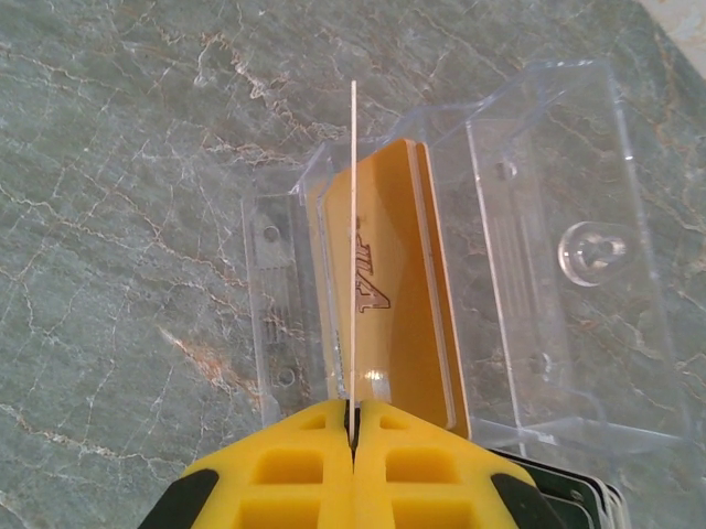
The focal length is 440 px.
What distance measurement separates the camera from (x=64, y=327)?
0.555 feet

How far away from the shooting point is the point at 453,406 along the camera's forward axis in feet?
0.389

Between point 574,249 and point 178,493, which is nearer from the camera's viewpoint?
point 178,493

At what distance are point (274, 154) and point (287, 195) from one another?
0.065 feet

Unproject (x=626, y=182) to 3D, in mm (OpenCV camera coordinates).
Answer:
(150, -45, 231)

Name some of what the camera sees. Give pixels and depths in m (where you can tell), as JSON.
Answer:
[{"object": "table", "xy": [122, 220], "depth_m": 0.179}, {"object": "clear acrylic stand", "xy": [552, 254]}, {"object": "orange card", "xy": [392, 287], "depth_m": 0.133}, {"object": "thin credit card", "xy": [353, 220]}]

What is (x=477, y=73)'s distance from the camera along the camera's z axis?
0.223 meters

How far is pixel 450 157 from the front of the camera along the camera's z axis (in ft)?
0.697

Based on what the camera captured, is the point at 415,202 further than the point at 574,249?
No

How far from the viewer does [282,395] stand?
181 mm

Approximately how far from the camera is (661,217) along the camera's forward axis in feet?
0.760

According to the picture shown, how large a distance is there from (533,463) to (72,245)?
0.182m

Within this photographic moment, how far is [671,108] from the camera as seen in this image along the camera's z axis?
0.802ft

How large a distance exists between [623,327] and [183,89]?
0.240 meters

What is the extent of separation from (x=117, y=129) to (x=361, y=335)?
0.138 meters

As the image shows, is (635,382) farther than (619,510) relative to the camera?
Yes

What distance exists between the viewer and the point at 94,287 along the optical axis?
17.4 cm

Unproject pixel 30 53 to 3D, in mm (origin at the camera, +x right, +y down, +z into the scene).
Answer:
(-135, -90, 182)
